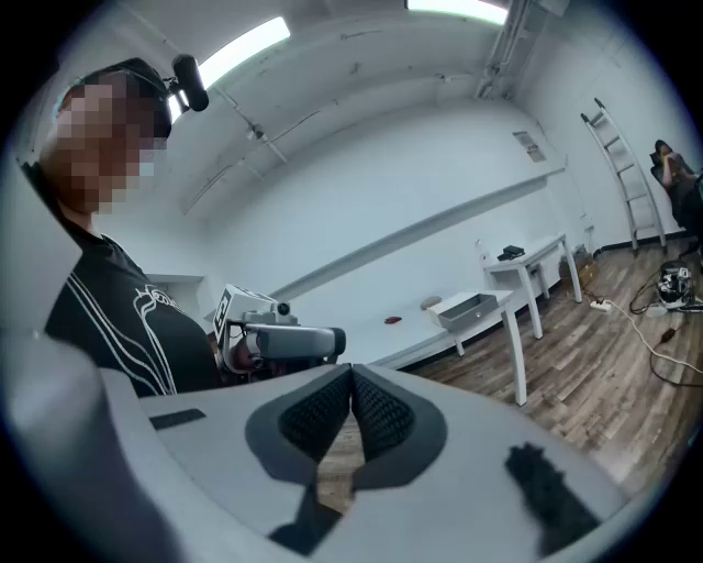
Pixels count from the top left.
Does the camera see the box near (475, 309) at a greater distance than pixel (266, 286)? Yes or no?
No.

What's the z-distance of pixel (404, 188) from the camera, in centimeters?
That's 154.8 cm.

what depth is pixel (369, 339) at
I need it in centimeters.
Close to 106.0 cm.

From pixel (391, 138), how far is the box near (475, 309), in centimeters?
About 204.8 cm apart.

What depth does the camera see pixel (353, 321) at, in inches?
About 69.0 in from the camera.

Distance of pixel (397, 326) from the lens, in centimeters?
107.5 cm, roughly.

